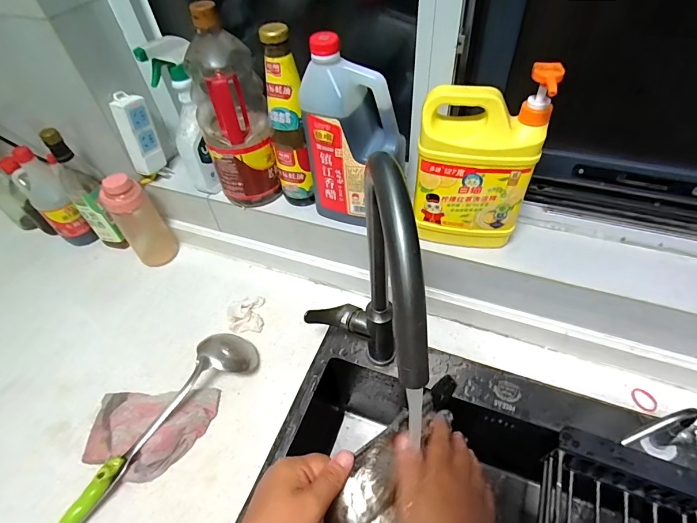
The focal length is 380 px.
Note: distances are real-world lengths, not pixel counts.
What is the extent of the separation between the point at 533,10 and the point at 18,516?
92.1 cm

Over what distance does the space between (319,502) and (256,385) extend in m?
0.323

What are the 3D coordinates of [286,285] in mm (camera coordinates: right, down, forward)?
(-117, 46, 728)

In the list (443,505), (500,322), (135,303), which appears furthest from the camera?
(135,303)

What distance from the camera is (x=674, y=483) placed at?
0.489m

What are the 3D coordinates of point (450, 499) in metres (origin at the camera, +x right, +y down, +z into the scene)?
(0.084, 0.195, 0.315)

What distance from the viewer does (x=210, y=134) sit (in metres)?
0.574

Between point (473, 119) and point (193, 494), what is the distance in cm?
58.6

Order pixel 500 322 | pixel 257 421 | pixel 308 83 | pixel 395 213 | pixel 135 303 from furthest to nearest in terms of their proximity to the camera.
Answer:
1. pixel 135 303
2. pixel 500 322
3. pixel 257 421
4. pixel 308 83
5. pixel 395 213

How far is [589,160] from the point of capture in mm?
574

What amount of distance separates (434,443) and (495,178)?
0.315 meters

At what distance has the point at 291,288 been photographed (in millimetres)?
722

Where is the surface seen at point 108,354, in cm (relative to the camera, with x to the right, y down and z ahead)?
(-40.2, 15.6, 64.3)

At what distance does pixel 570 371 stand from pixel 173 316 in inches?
26.04

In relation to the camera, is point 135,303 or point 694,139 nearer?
point 694,139

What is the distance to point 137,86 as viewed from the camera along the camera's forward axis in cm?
69.3

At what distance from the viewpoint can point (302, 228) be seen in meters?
0.680

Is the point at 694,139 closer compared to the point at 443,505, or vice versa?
the point at 443,505

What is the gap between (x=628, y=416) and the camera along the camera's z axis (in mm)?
545

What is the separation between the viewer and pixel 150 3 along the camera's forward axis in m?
0.623

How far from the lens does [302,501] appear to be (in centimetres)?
29.5

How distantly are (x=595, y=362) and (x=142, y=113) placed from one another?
2.799 ft

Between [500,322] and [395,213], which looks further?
[500,322]
